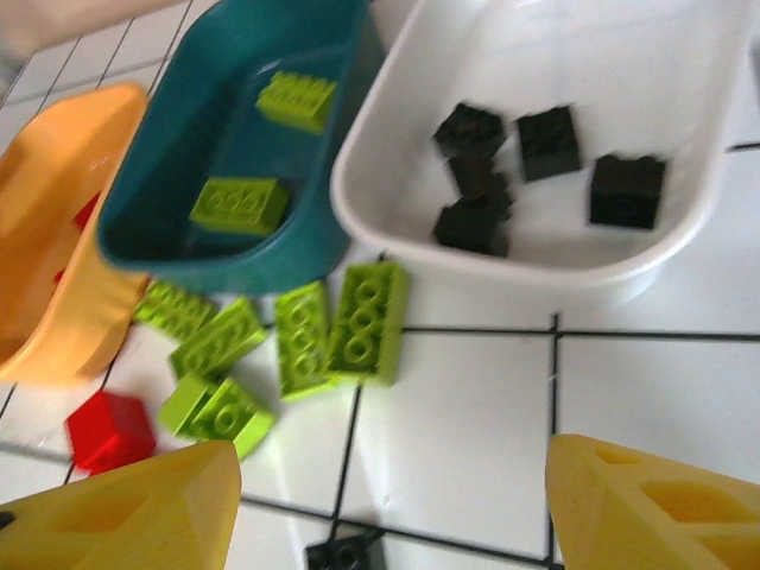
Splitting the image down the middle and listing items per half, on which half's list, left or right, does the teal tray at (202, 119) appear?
left

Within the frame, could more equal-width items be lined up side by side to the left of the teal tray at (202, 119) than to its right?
no

